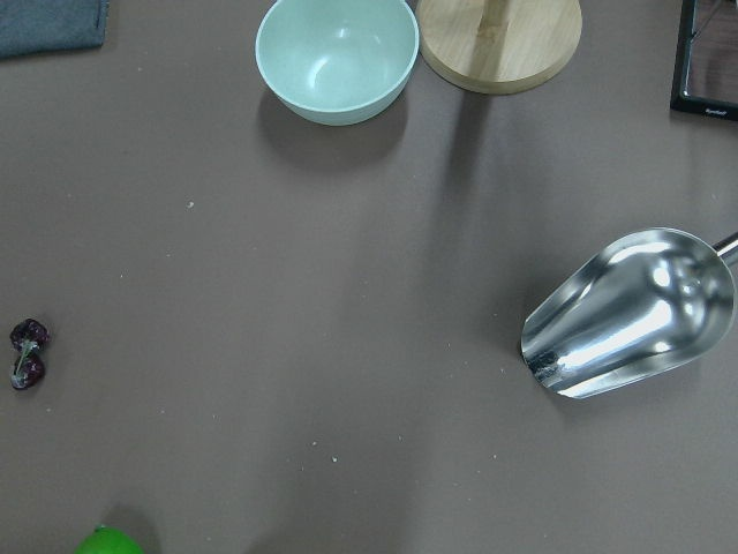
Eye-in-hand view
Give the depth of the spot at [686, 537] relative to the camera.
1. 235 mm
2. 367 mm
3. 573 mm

2

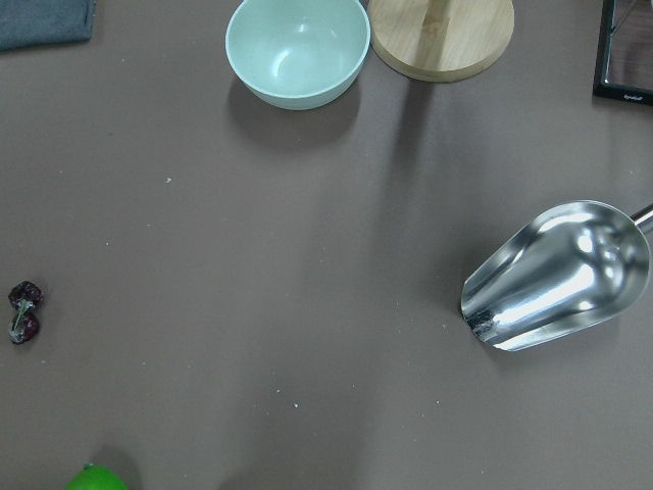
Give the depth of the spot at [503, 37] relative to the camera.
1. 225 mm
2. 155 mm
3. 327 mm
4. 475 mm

4

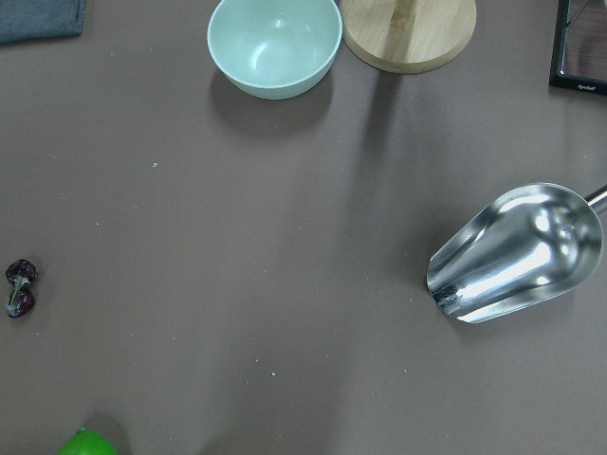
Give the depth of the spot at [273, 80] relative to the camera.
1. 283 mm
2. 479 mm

2

